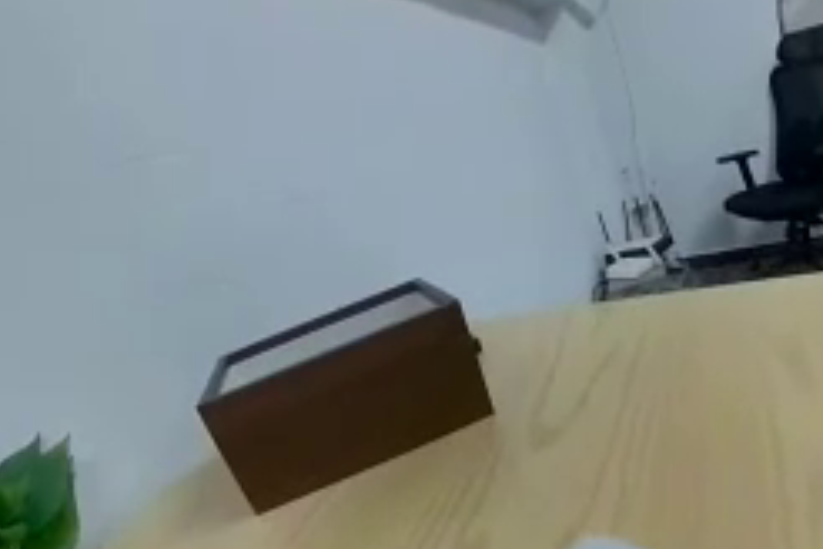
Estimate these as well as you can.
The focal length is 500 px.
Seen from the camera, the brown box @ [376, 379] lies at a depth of 36.5 centimetres.
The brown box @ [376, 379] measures 19.9 centimetres across.
